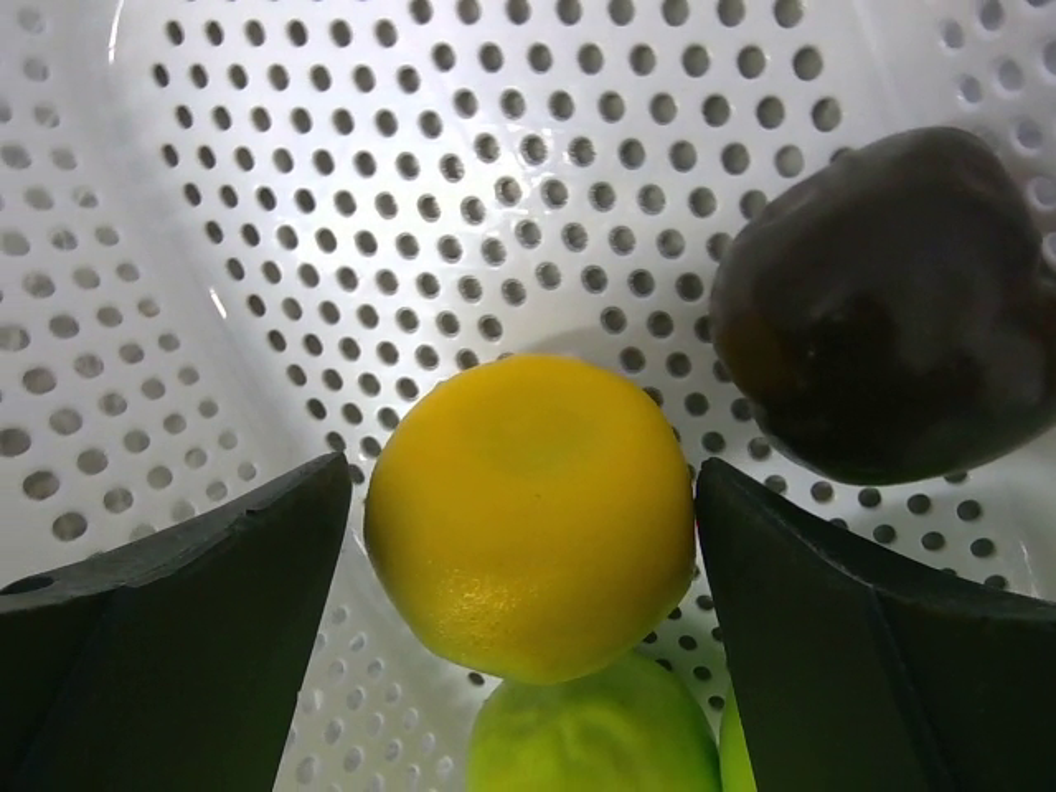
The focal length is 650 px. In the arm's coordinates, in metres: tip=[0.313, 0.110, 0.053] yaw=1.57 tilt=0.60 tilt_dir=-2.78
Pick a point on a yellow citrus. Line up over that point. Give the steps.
Yellow citrus: at (530, 523)
Going straight down, the gripper lands at: (516, 472)
Error right in the picture ≈ 0.011 m
Error up in the picture ≈ 0.004 m
Picture right, in the arm's axes = (cos(yaw), sin(yaw)) = (cos(1.57), sin(1.57)) = (0.001, 1.000)
Picture up, in the arm's axes = (-sin(yaw), cos(yaw)) = (-1.000, 0.001)
Move = error right · picture right + error up · picture up = 0.011 · (0.001, 1.000) + 0.004 · (-1.000, 0.001) = (-0.004, 0.011) m
New position = tip + move = (0.313, 0.110) + (-0.004, 0.011) = (0.309, 0.121) m
Length of the move = √((-0.004)² + 0.011²) = 0.012 m
Already lined up (within 0.02 m)? 0.012 < 0.02, so yes
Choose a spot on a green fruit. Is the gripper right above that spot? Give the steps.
Green fruit: at (624, 726)
Going straight down, the gripper lands at: (516, 472)
Error right in the picture ≈ 0.028 m
Error up in the picture ≈ -0.064 m
Picture right, in the arm's axes = (cos(yaw), sin(yaw)) = (cos(1.57), sin(1.57)) = (0.001, 1.000)
Picture up, in the arm's axes = (-sin(yaw), cos(yaw)) = (-1.000, 0.001)
Move = error right · picture right + error up · picture up = 0.028 · (0.001, 1.000) + (-0.064) · (-1.000, 0.001) = (0.064, 0.028) m
New position = tip + move = (0.313, 0.110) + (0.064, 0.028) = (0.377, 0.138) m
Length of the move = √(0.064² + 0.028²) = 0.070 m
Lined up (within 0.02 m)? 0.070 ≥ 0.02, so no
